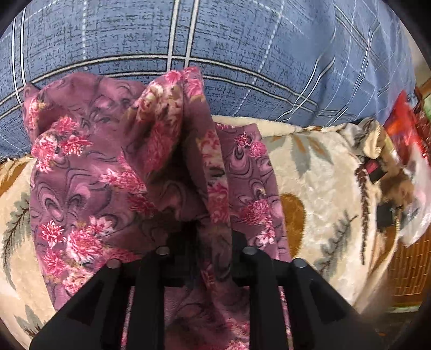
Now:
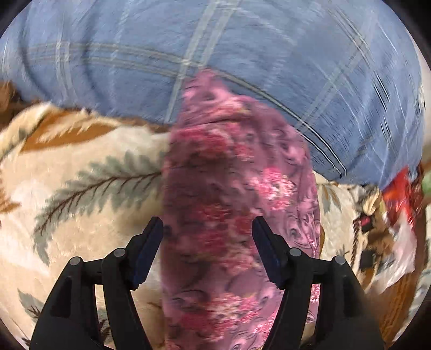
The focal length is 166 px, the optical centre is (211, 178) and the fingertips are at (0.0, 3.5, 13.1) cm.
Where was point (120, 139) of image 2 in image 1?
[27, 172]
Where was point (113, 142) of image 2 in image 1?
[24, 177]
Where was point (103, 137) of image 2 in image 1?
[19, 176]
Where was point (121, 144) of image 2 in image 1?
[28, 177]
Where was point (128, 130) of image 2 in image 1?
[32, 161]
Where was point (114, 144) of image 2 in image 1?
[25, 179]
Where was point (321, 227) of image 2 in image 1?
[296, 200]
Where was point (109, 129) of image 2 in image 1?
[23, 167]
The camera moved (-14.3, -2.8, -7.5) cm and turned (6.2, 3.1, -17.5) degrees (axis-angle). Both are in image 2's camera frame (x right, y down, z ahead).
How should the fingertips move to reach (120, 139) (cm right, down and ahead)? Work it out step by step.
Same point in image 1: (27, 172)
Lens distortion: too large to triangulate
Estimated depth ≈ 16.8 cm
Right of the camera ≈ -10.7 cm
Down from the camera ≈ -4.6 cm
Offset = (right, down, depth) - fingertips = (-10.7, -4.6, 16.8) - (0.0, 3.5, 13.1) = (-10.7, -8.1, 3.7) cm
Between the fingers? no
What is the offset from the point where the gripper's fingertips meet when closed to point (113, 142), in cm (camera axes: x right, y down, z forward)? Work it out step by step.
Same point in image 1: (24, 177)
Lens distortion: too large to triangulate
Estimated depth ≈ 16.3 cm
Right of the camera ≈ -11.3 cm
Down from the camera ≈ -4.2 cm
Offset = (right, down, depth) - fingertips = (-11.3, -4.2, 16.3) - (0.0, 3.5, 13.1) = (-11.3, -7.7, 3.2) cm
Between the fingers? no
